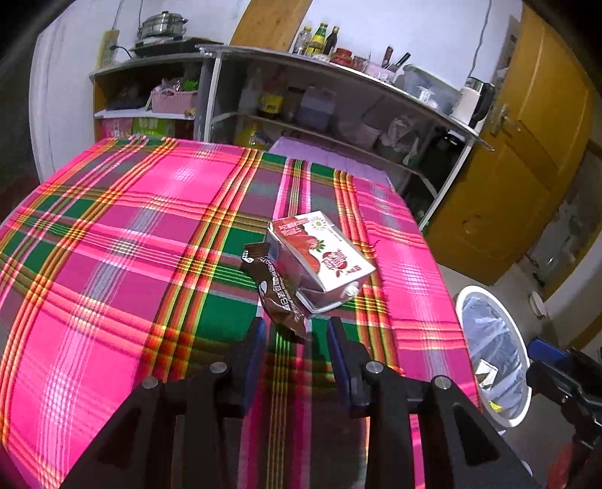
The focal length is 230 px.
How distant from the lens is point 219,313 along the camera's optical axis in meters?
0.15

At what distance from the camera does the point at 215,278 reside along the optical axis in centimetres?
16.4

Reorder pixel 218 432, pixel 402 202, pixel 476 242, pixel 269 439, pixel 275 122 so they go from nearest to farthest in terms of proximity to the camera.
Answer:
pixel 218 432, pixel 269 439, pixel 402 202, pixel 275 122, pixel 476 242

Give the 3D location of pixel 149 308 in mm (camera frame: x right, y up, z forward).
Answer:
(-101, -31, 131)

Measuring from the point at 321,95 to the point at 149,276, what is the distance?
3.553ft

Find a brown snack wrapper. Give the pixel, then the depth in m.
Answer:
(276, 290), 0.152 m

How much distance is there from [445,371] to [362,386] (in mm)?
142

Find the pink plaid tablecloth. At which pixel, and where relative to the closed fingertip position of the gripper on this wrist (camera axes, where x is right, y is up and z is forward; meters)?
(123, 263), offset (-0.139, 0.034, 0.016)

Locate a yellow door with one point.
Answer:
(527, 150)

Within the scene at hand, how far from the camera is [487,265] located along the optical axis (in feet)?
3.71

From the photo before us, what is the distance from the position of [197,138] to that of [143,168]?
27.28 inches

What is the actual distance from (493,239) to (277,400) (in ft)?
4.86

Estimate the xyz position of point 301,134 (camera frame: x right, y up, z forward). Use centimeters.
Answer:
(1.5, 64.2, 102.9)

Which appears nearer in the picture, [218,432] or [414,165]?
[218,432]

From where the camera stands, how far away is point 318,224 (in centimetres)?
18.3

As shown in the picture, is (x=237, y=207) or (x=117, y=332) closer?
(x=117, y=332)

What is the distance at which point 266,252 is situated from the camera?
165mm

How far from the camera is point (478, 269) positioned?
1.16 metres

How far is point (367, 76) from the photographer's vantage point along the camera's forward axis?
1.766 ft

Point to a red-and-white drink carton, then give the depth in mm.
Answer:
[321, 257], 158 mm

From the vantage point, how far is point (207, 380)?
0.07 m
